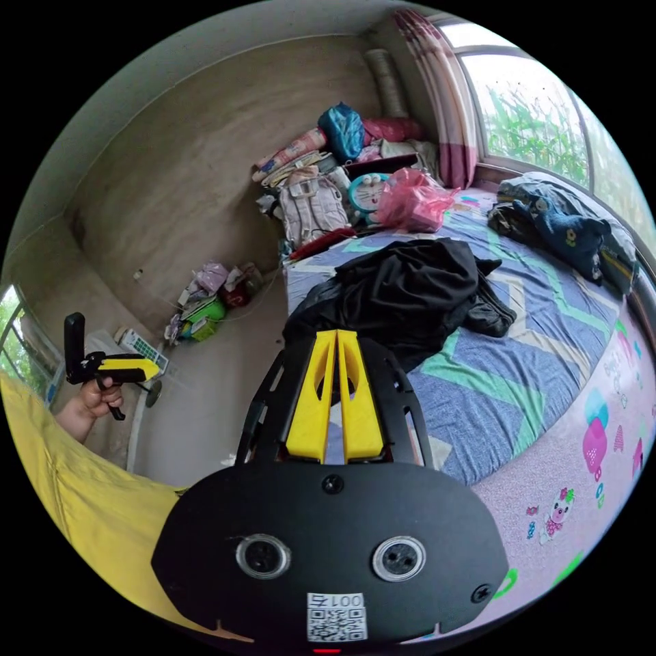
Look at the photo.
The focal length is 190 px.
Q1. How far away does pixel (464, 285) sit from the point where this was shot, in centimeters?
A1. 41.3 cm

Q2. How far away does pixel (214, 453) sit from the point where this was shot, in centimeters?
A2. 122.5 cm

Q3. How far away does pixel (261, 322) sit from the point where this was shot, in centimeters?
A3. 201.3 cm

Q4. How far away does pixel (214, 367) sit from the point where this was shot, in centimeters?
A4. 183.2 cm

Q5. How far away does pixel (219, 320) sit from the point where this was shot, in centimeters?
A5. 227.8 cm

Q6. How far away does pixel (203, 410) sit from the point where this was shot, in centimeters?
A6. 153.1 cm

